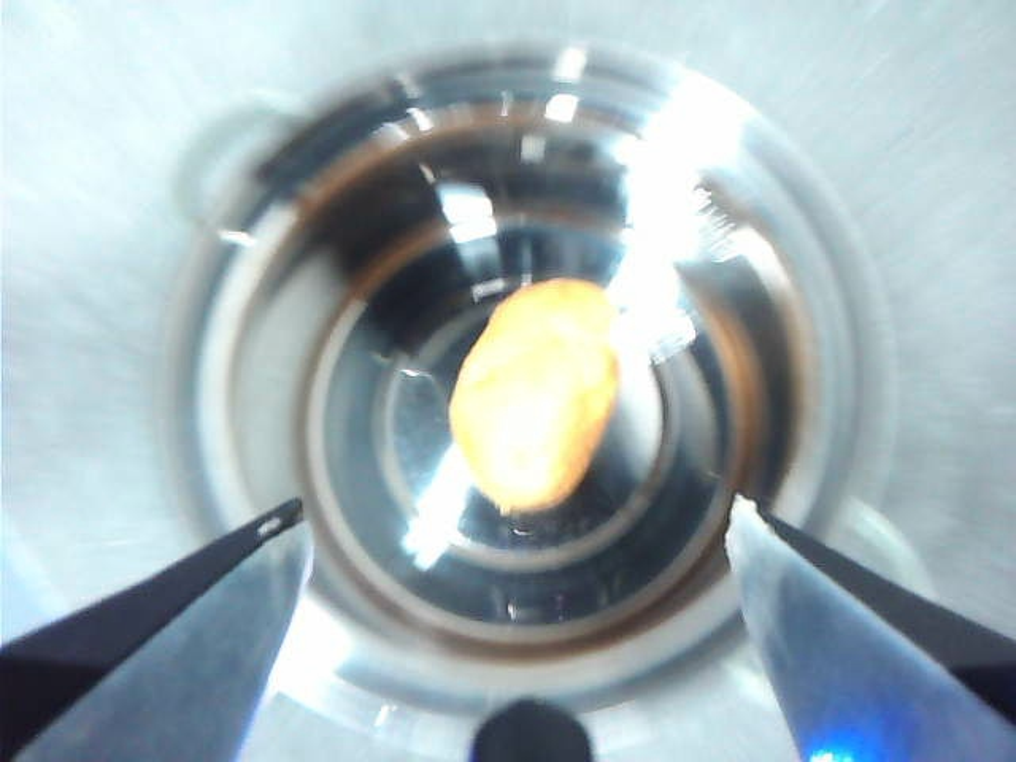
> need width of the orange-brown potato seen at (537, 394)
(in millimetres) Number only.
59
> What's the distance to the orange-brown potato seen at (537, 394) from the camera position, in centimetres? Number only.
25.8
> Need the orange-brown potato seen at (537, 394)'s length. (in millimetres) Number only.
92
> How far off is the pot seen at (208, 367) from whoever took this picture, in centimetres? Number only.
25.0
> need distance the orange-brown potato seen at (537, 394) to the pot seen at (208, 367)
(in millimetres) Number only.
115
